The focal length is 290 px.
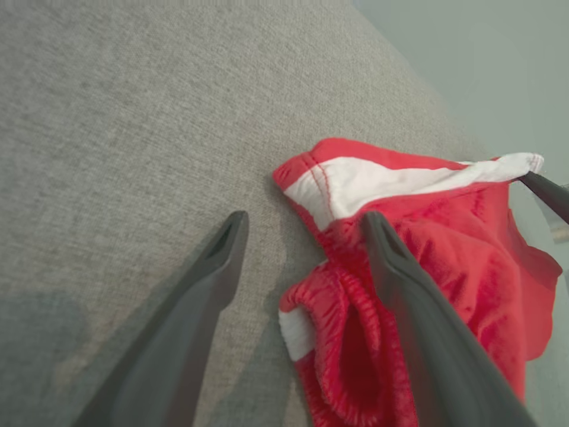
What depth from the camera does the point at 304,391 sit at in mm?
111

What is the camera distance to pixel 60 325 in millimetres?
77

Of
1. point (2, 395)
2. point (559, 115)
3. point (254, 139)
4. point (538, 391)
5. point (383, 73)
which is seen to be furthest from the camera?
point (559, 115)

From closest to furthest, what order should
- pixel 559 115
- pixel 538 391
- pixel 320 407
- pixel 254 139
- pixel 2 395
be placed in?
pixel 2 395 < pixel 320 407 < pixel 254 139 < pixel 538 391 < pixel 559 115

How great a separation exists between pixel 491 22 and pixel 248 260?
2.266 ft

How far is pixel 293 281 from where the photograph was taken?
0.396 feet

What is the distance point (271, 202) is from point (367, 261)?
47 mm

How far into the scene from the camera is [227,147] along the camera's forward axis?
11.8 centimetres

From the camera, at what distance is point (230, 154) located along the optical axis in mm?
118

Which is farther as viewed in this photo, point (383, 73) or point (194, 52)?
point (383, 73)

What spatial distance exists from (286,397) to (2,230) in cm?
10.3

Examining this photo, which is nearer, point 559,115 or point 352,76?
point 352,76

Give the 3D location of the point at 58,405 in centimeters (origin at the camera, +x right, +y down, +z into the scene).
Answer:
(-5.7, 4.9, 7.4)

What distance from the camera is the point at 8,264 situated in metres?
0.07

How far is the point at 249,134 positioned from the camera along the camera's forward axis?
0.13 metres

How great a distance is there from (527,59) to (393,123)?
61.8 cm

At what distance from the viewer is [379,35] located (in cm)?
26.4

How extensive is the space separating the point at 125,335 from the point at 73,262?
25 millimetres

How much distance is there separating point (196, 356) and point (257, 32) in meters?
0.15

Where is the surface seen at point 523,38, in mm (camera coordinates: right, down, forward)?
(476, -350, 526)

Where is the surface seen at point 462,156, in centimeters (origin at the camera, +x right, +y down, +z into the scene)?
(17.8, -5.7, 27.8)

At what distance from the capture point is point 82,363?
0.08 metres
